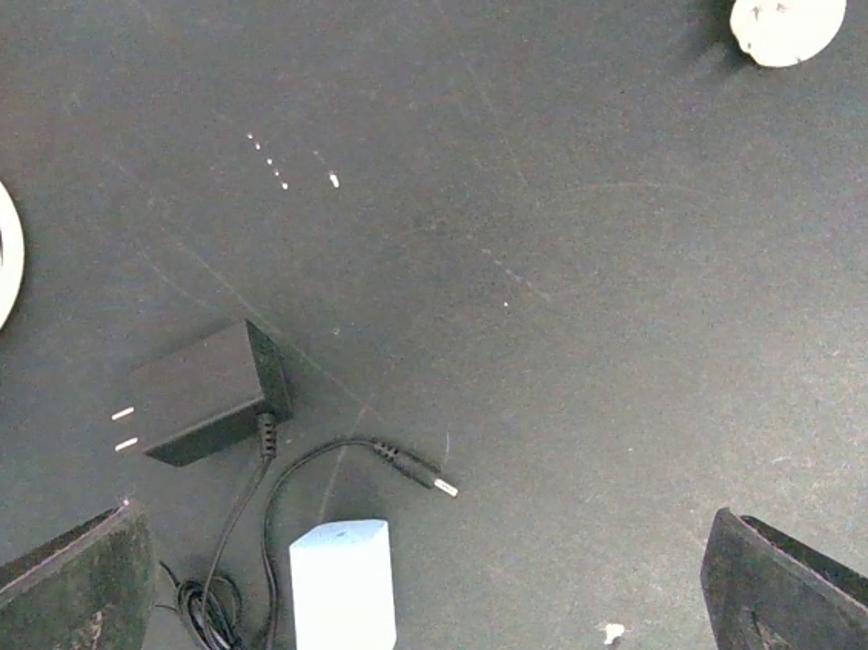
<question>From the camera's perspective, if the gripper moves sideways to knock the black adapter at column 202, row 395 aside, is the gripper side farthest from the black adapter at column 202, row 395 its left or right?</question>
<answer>right</answer>
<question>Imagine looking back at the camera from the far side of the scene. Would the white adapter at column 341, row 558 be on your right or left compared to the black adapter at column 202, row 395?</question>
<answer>left</answer>
